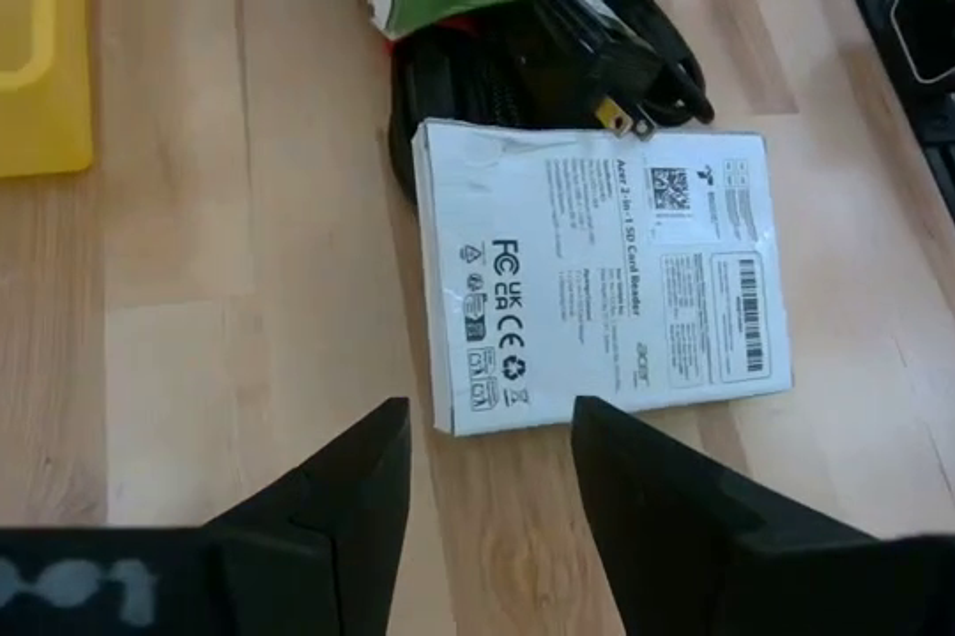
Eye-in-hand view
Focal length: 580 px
The gap from the gripper tips to the white card seen at [602, 265] is around 7.5 centimeters.
